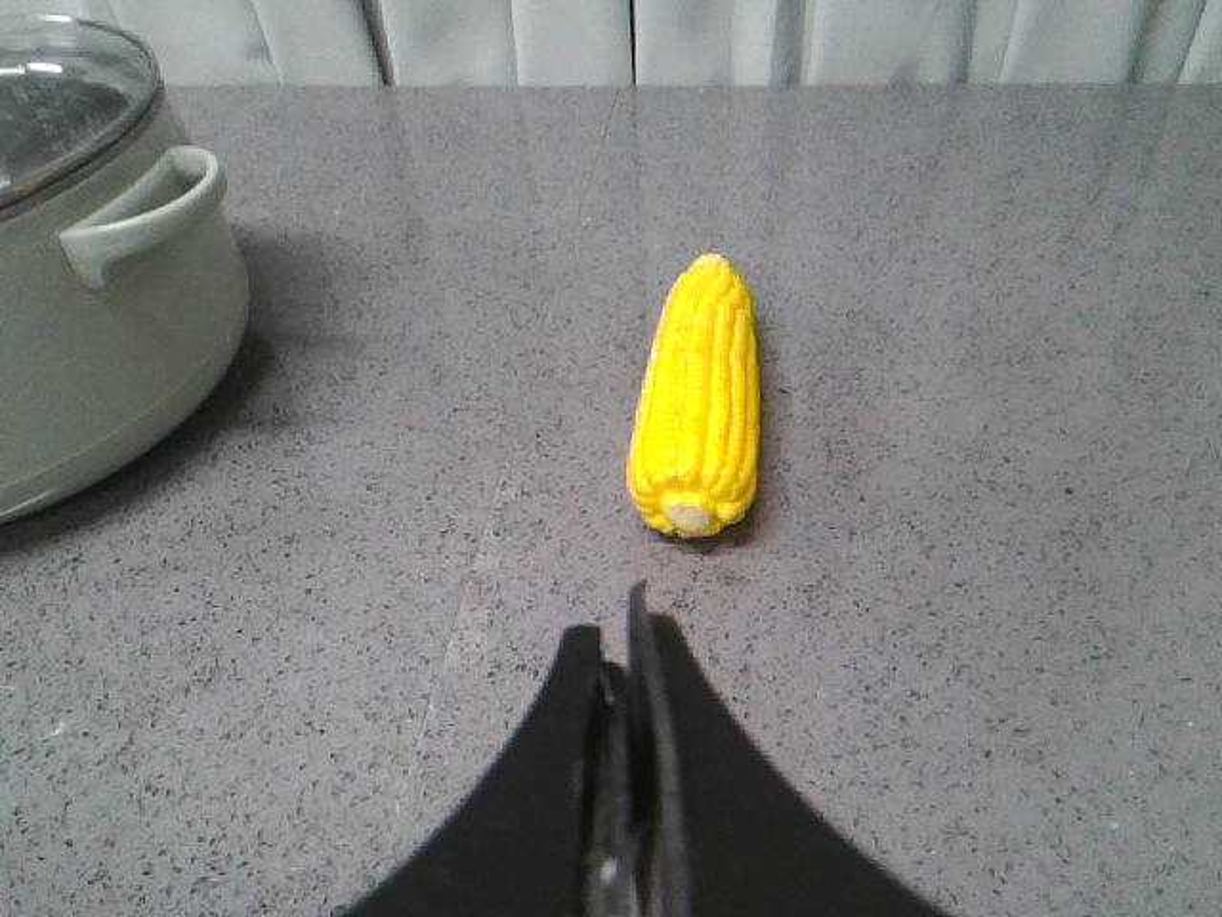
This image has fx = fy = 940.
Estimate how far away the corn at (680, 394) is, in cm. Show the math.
Real size: about 4.9 cm
Opposite edges: (639, 392), (758, 398)
Apparent size = sqrt((758 - 639)^2 + (398 - 392)^2) = 119 px
Distance = focal length * real size / apparent size = 940 * 4.9 / 119 = 38.7 cm
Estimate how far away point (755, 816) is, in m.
0.073
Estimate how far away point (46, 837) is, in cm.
30.3
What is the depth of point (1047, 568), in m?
0.360
